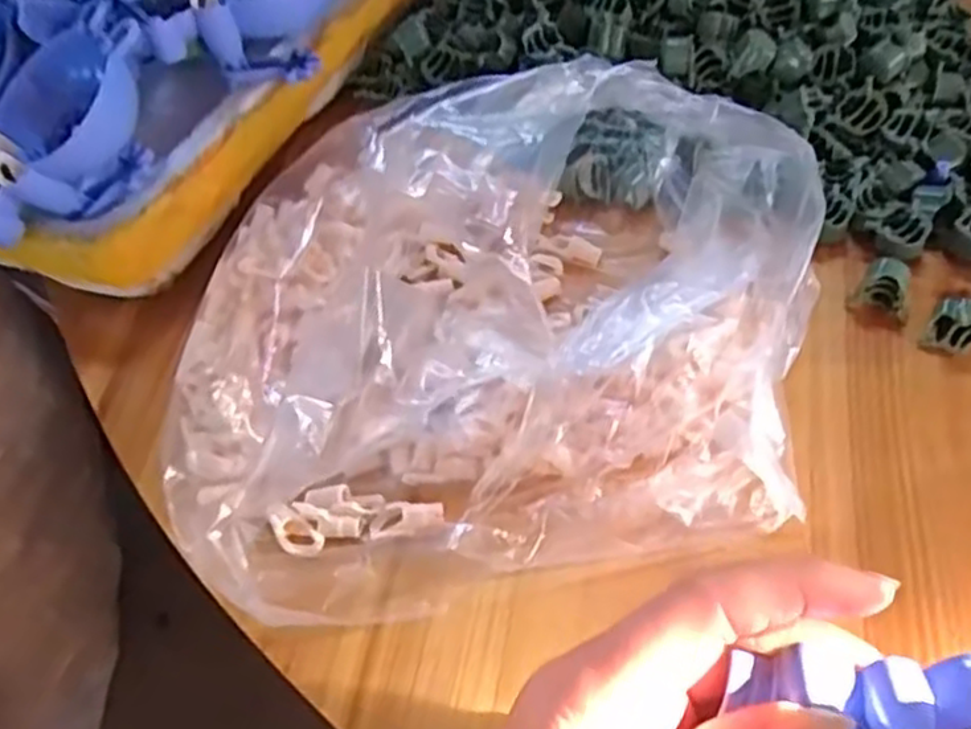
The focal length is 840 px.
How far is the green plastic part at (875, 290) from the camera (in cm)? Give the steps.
Edge pixels: (891, 257), (874, 317)
True size ≈ 2.2 cm
Size in pixels = √((891 − 874)² + (317 − 257)²) = 62 px
Distance from the camera = focal length × true size ÷ size in pixels = 840 × 2.2 ÷ 62 = 29.8 cm
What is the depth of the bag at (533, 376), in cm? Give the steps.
Edge pixels: (185, 339), (802, 339)
True size ≈ 20.8 cm
Size in pixels = 802 − 185 = 617 px
Distance from the camera = focal length × true size ÷ size in pixels = 840 × 20.8 ÷ 617 = 28.3 cm
